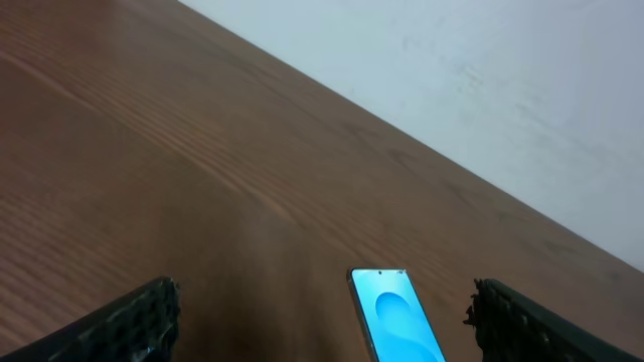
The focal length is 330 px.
| Own-frame vertical fingertip shift toward the phone | down |
| the phone lateral offset from the jaws (centimeters) | right: 6.2 |
| the phone forward separation from the jaw tips along the approach axis (centimeters) | 12.5 |
